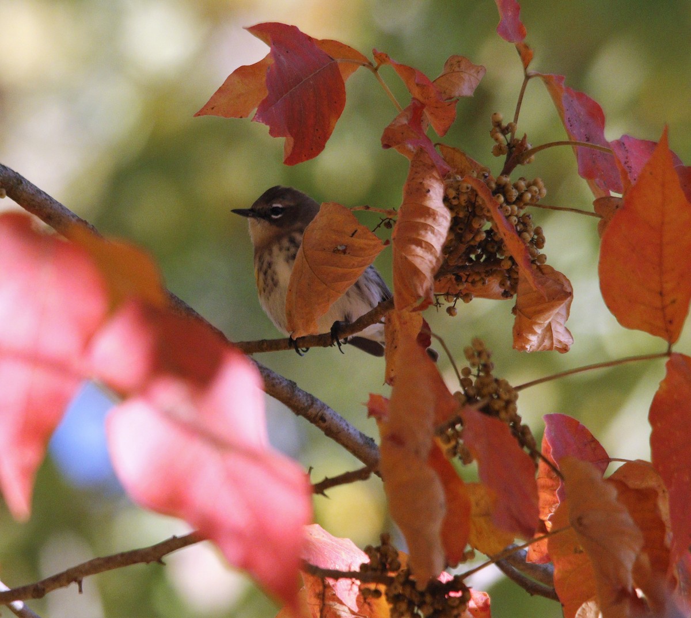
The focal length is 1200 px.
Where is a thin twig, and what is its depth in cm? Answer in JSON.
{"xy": [591, 368], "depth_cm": 49.8}
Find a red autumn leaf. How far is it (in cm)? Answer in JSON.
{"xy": [201, 441], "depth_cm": 37.7}
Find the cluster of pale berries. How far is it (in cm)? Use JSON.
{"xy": [479, 237], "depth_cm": 56.6}
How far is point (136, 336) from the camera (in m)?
0.377
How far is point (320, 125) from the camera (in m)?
0.603
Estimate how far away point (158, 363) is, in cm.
37.8
